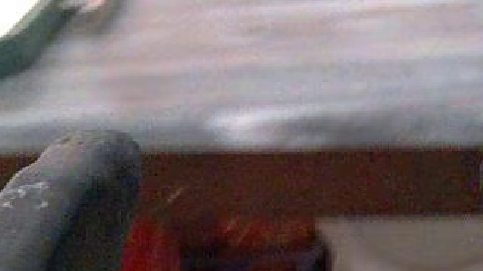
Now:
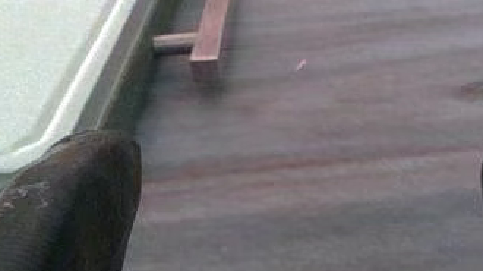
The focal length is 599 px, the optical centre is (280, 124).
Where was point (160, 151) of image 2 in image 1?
[59, 55]
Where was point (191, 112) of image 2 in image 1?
[82, 39]
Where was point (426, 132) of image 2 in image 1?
[216, 48]
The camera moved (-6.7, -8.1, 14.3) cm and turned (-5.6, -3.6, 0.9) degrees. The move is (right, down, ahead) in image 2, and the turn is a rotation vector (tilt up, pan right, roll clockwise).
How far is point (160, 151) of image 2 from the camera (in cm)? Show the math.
Same point in image 1: (59, 55)
Lens distortion: small
Corrected for the turn = (59, 55) rotated by (5.6, 3.6, -0.9) degrees = (96, 0)
Parallax in y = 0 - 151 = -151 px
Pixels from centre = 0 - 124 = -124 px
Depth = (focal length * move down - pixels from centre * move ahead) / parallax = (599 * (-8.1) - (-124) * 14.3) / (-151) = (-4851.9 - (-1773.2)) / (-151) = -3078.7 / (-151) = 20.4 cm
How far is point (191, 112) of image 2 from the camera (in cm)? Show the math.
Same point in image 1: (82, 39)
Lens distortion: small
Corrected for the turn = (82, 39) rotated by (5.6, 3.6, -0.9) degrees = (118, -17)
Parallax in y = -17 - 112 = -129 px
Pixels from centre = -17 - 124 = -141 px
Depth = (focal length * move down - pixels from centre * move ahead) / parallax = (599 * (-8.1) - (-141) * 14.3) / (-129) = (-4851.9 - (-2016.3)) / (-129) = -2835.6 / (-129) = 22.0 cm
